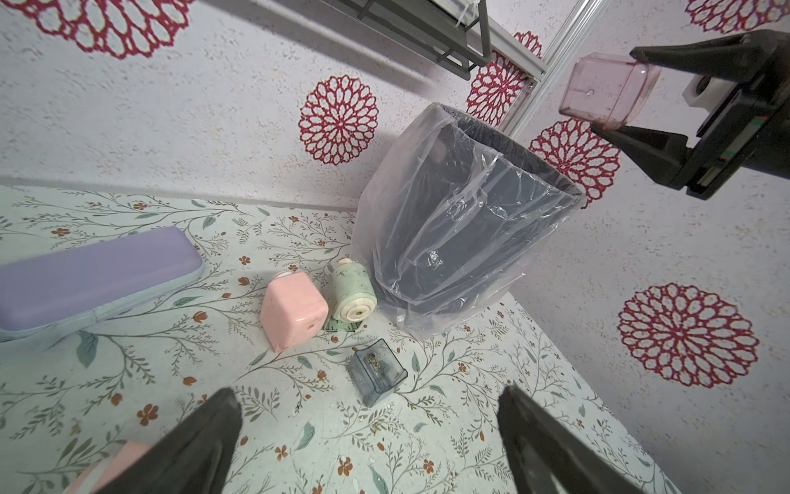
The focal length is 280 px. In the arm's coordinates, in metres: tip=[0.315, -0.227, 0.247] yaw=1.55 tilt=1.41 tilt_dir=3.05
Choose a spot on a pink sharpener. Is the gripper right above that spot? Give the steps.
Pink sharpener: pixel (293, 315)
Going straight down, the gripper lands: below the image
Gap right in the image ≈ -0.027 m
Gap up in the image ≈ 0.151 m
Image right, in the arm's axes = (cos(yaw), sin(yaw)) = (cos(1.55), sin(1.55)) = (0.021, 1.000)
Image up, in the arm's axes = (-sin(yaw), cos(yaw)) = (-1.000, 0.021)
Move = gap right × image right + gap up × image up = -0.027 × (0.021, 1.000) + 0.151 × (-1.000, 0.021) = (-0.152, -0.024) m
Goal = tip + move = (0.315, -0.227) + (-0.152, -0.024) = (0.163, -0.251) m
Distance to move = √((-0.152)² + (-0.024)²) = 0.154 m
Lined up (within 0.02 m)? 0.154 ≥ 0.02, so no
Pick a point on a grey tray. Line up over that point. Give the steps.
Grey tray: pixel (376, 372)
Going straight down, the gripper lands: below the image
Gap right in the image ≈ 0.096 m
Gap up in the image ≈ 0.148 m
Image right, in the arm's axes = (cos(yaw), sin(yaw)) = (cos(1.55), sin(1.55)) = (0.021, 1.000)
Image up, in the arm's axes = (-sin(yaw), cos(yaw)) = (-1.000, 0.021)
Move = gap right × image right + gap up × image up = 0.096 × (0.021, 1.000) + 0.148 × (-1.000, 0.021) = (-0.146, 0.099) m
Goal = tip + move = (0.315, -0.227) + (-0.146, 0.099) = (0.169, -0.128) m
Distance to move = √((-0.146)² + 0.099²) = 0.176 m
Lined up before moving (within 0.02 m)? 0.176 ≥ 0.02, so no
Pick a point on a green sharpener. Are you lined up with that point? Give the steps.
Green sharpener: pixel (352, 294)
Going straight down, the gripper lands: below the image
Gap right in the image ≈ 0.035 m
Gap up in the image ≈ 0.197 m
Image right, in the arm's axes = (cos(yaw), sin(yaw)) = (cos(1.55), sin(1.55)) = (0.021, 1.000)
Image up, in the arm's axes = (-sin(yaw), cos(yaw)) = (-1.000, 0.021)
Move = gap right × image right + gap up × image up = 0.035 × (0.021, 1.000) + 0.197 × (-1.000, 0.021) = (-0.196, 0.039) m
Goal = tip + move = (0.315, -0.227) + (-0.196, 0.039) = (0.119, -0.188) m
Distance to move = √((-0.196)² + 0.039²) = 0.200 m
Lined up (within 0.02 m)? 0.200 ≥ 0.02, so no
